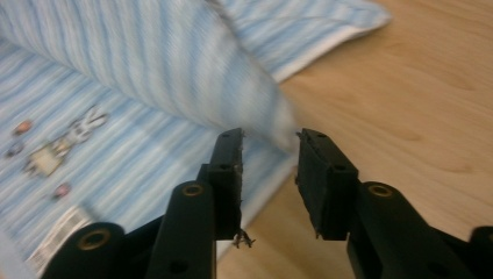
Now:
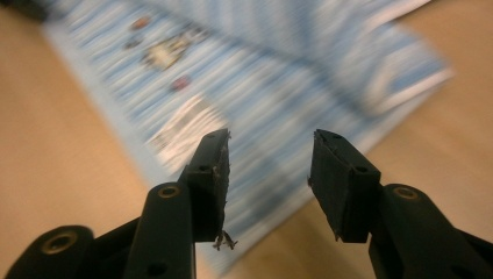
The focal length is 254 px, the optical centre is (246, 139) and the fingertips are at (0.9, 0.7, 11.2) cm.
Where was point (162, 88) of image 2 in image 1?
[44, 198]
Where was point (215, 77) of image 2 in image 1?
[94, 181]
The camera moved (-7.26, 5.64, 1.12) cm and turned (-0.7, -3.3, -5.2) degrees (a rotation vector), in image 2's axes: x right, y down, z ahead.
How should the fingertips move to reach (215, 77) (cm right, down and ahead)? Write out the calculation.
In image 1: (94, 181)
Lens distortion: small
Without the rotation = (94, 181) rotated by (0.7, 3.3, 5.2) degrees = (111, 164)
Parallax in x = 111 - 215 = -104 px
Pixels from centre = 111 - 246 = -135 px
Depth = (focal length * move right - pixels from centre * move ahead) / parallax = (254 * (-7.26) - (-135) * 1.12) / (-104) = (-1844.04 - (-151.2)) / (-104) = -1692.84 / (-104) = 16.3 cm
Right of the camera = (x - centre x) * depth / focal length = (215 - 246) * 16.3 / 254 = -2.0 cm
Down from the camera = (y - centre y) * depth / focal length = (77 - 139) * 16.3 / 254 = -4.0 cm
Offset = (right, down, depth) - fingertips = (-2.0, -4.0, 16.3) - (0.9, 0.7, 11.2) = (-2.9, -4.7, 5.1) cm
Between the fingers? no
